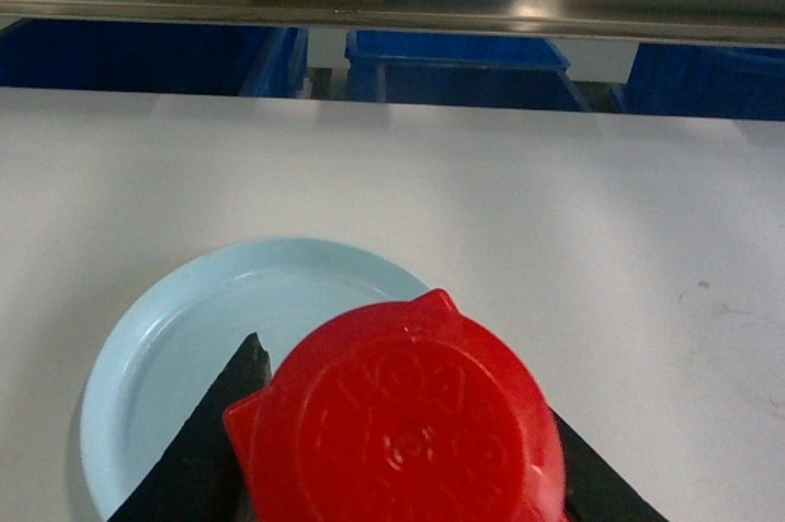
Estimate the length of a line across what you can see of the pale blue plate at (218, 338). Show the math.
Real span ≈ 16.5 cm
Edge pixels: (80, 437), (348, 246)
Span in the image = √((348 - 80)² + (437 - 246)²) = 329 px
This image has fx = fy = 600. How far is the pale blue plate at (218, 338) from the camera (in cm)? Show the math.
Depth = focal length × real span / span in the image = 600 × 16.5 / 329 = 30.1 cm
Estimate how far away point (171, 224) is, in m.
0.376
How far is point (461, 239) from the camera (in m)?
0.373
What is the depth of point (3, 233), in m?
0.369
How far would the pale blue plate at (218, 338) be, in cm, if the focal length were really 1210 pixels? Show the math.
Depth = focal length × real span / span in the image = 1210 × 16.5 / 329 = 60.7 cm
